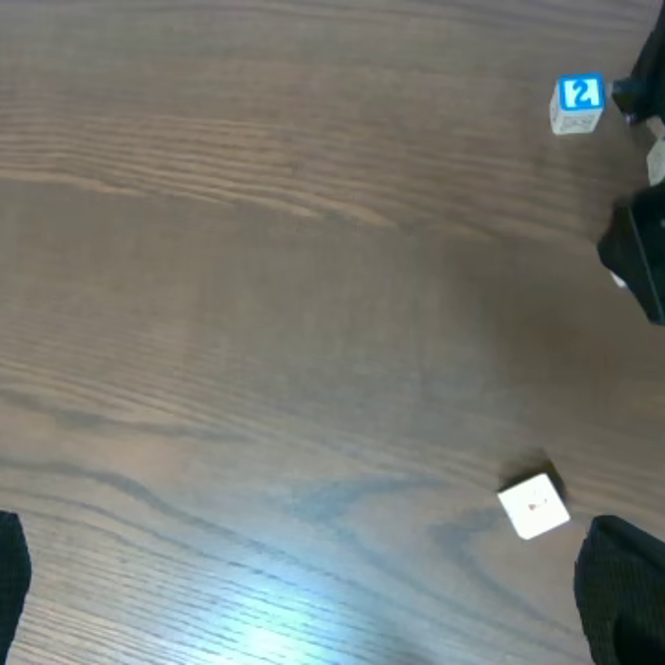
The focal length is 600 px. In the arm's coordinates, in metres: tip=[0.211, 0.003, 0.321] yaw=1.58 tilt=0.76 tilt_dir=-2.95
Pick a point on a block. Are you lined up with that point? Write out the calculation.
Block: at (580, 91)
Spot straight below the gripper: (377, 519)
Gap right in the picture ≈ 0.158 m
Gap up in the picture ≈ 0.299 m
Picture right, in the arm's axes = (cos(yaw), sin(yaw)) = (cos(1.58), sin(1.58)) = (-0.009, 1.000)
Picture up, in the arm's axes = (-sin(yaw), cos(yaw)) = (-1.000, -0.009)
Move = gap right × picture right + gap up × picture up = 0.158 × (-0.009, 1.000) + 0.299 × (-1.000, -0.009) = (-0.300, 0.155) m
New position = tip + move = (0.211, 0.003) + (-0.300, 0.155) = (-0.089, 0.158) m
Distance to move = √((-0.300)² + 0.155²) = 0.338 m
Lined up (within 0.02 m)? 0.338 ≥ 0.02, so no
